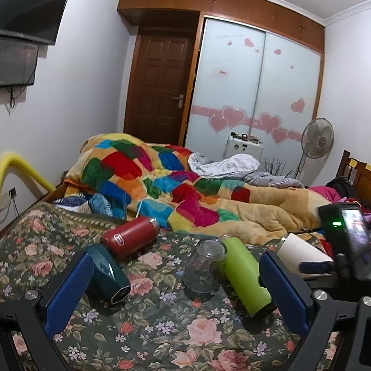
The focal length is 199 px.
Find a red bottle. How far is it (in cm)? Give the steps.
Pixel: (129, 235)
Opposite edges: (124, 223), (139, 250)
Apparent size = sqrt((139 - 124)**2 + (250 - 223)**2) = 31 px
Physical size ~ 6.1 cm
Distance = focal length * physical size / apparent size = 199 * 6.1 / 31 = 39.2 cm
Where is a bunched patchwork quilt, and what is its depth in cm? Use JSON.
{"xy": [176, 185], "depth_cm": 88.0}
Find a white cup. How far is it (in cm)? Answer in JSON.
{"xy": [301, 252], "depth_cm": 33.1}
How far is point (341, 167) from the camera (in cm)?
128.9
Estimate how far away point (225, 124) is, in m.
2.07
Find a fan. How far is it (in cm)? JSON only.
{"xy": [316, 140], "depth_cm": 148.3}
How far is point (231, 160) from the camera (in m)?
1.12
